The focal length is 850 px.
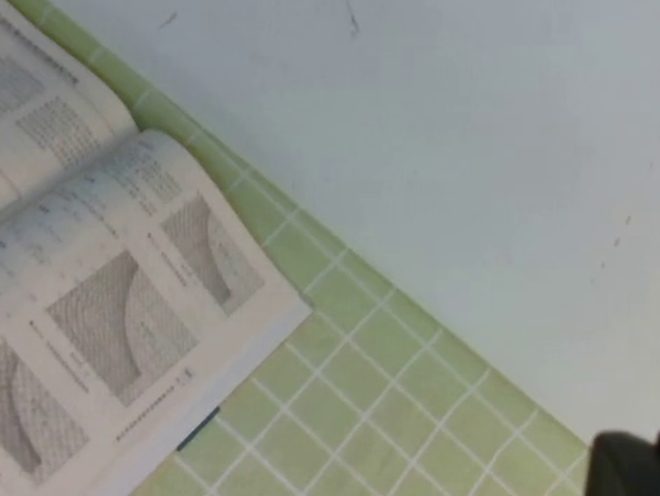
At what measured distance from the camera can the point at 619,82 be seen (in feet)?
1.368

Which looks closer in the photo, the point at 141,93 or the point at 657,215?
the point at 657,215

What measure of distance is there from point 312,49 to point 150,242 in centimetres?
17.0

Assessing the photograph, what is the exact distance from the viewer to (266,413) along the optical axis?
586mm

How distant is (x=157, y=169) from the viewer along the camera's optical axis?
598 mm

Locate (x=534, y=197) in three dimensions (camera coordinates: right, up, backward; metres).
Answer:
(0.121, 0.030, -0.510)

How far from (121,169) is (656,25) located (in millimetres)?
356

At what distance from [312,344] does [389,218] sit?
10.9 cm

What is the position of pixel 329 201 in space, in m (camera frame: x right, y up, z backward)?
(-0.001, 0.035, -0.634)

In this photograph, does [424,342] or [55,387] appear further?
[424,342]

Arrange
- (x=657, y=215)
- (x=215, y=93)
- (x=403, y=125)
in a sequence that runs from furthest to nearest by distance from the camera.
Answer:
1. (x=215, y=93)
2. (x=403, y=125)
3. (x=657, y=215)

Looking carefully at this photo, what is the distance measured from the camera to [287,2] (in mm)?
512

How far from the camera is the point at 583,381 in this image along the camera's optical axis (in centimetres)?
61.5

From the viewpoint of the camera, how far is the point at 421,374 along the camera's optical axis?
2.123 feet

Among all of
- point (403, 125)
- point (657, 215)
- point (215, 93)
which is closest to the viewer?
point (657, 215)

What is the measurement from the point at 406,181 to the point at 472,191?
0.050 meters

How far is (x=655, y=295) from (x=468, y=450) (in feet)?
0.651

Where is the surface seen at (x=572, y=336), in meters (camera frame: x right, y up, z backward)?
(0.165, -0.060, -0.585)

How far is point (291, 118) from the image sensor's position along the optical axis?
1.929 ft

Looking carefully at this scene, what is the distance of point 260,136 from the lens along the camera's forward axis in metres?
0.625

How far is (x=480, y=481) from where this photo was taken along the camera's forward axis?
631mm

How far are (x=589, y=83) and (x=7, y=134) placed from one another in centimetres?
37.3

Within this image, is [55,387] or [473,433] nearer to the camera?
[55,387]
